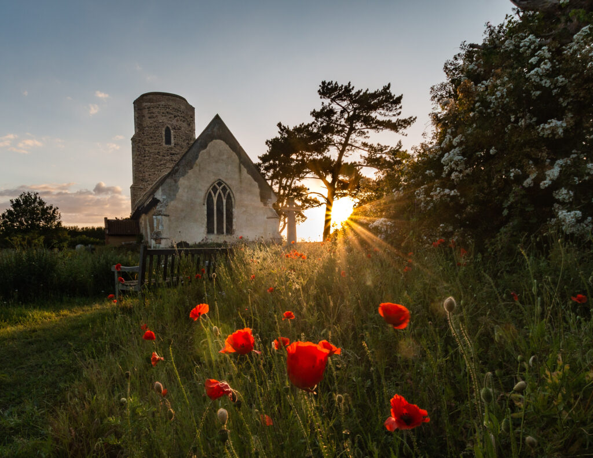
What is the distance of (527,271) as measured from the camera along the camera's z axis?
3158 mm

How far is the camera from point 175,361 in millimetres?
3055

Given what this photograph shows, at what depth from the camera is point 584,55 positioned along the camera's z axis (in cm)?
422

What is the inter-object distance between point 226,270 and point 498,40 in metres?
7.12

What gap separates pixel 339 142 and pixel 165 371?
64.6ft

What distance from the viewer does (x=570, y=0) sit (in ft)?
18.8

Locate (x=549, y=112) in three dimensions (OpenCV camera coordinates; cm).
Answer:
(376, -173, 464)

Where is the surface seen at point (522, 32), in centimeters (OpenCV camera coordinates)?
(381, -331, 527)

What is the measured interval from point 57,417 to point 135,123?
27.0 m

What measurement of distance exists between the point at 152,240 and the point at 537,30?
49.7ft

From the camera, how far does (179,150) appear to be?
2505 centimetres

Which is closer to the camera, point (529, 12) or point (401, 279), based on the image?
point (401, 279)

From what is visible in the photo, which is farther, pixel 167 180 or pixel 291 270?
pixel 167 180

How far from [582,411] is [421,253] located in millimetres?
3517

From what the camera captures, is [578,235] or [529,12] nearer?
[578,235]

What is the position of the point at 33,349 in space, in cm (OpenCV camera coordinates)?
(-380, 174, 452)

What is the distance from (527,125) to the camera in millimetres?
4586

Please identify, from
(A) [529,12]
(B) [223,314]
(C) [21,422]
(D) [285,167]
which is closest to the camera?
(C) [21,422]

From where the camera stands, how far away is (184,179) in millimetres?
15000

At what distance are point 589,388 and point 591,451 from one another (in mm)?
256

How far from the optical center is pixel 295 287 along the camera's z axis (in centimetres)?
312

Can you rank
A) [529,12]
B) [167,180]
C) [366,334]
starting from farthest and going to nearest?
[167,180], [529,12], [366,334]

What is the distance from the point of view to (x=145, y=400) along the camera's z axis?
2.39 meters
